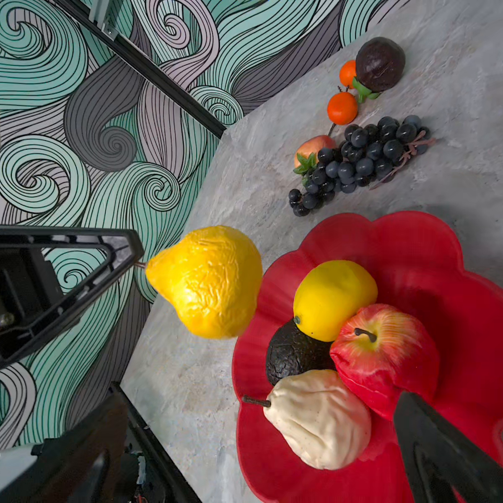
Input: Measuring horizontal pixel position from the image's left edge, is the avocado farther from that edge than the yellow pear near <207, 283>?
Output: Yes.
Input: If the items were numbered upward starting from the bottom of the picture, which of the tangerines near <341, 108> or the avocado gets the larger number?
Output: The tangerines.
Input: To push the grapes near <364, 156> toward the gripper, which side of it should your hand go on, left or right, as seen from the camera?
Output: Right.
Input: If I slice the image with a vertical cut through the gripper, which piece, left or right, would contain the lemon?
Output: Right.
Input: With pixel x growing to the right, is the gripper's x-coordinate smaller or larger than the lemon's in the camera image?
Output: Smaller.
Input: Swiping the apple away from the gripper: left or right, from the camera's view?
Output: Right.
